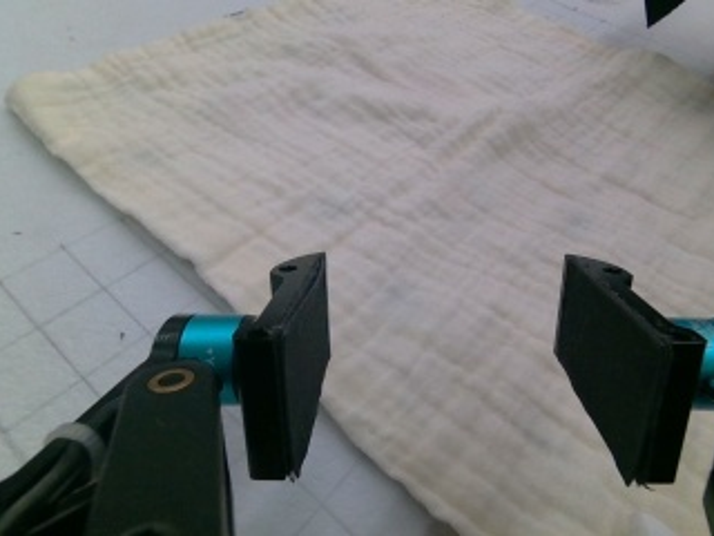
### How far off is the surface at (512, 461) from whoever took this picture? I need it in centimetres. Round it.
13 centimetres

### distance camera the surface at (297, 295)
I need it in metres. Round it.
0.08 metres

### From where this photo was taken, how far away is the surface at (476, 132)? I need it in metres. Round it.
0.23 metres

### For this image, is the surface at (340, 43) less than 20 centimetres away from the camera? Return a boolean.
False

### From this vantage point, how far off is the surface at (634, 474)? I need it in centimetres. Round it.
7 centimetres

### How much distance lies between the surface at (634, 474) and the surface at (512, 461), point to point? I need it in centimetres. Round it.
6 centimetres

